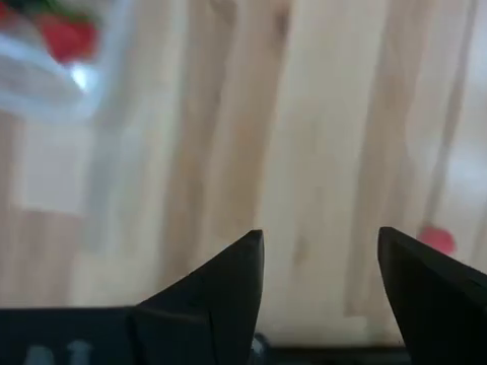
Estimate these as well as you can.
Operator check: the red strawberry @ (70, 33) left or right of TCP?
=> Left
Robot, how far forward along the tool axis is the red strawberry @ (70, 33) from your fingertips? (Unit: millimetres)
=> 142 mm
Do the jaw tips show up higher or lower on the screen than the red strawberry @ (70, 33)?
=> Lower
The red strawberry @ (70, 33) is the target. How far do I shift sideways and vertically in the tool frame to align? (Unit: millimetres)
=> 157 mm to the left / 77 mm up
